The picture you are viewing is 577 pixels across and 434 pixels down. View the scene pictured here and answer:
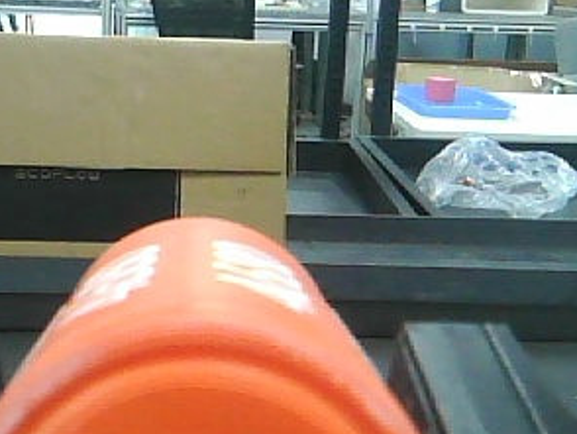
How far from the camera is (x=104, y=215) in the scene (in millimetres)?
929

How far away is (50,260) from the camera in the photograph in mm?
910

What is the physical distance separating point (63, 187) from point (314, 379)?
862mm

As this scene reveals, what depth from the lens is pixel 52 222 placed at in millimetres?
922

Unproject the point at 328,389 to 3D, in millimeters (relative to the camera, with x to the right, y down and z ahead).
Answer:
(3, 14, 82)

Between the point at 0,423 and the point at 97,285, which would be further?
the point at 97,285

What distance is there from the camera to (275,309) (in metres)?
0.093

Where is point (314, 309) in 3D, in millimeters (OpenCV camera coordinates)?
(3, 9, 101)

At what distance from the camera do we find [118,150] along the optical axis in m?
0.915

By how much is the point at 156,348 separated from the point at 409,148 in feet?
5.823

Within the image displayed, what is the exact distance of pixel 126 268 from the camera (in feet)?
0.368

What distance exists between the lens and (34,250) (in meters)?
0.925

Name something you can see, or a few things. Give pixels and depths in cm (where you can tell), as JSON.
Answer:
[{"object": "black office chair", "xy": [205, 2]}, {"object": "brown cardboard box", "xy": [48, 138], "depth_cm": 90.0}]

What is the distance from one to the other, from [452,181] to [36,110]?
945 millimetres

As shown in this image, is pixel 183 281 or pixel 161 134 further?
pixel 161 134

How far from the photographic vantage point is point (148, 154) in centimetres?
92.1

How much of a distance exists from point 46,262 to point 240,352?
85.8 centimetres

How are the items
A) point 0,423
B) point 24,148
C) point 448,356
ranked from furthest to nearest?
point 24,148 → point 448,356 → point 0,423
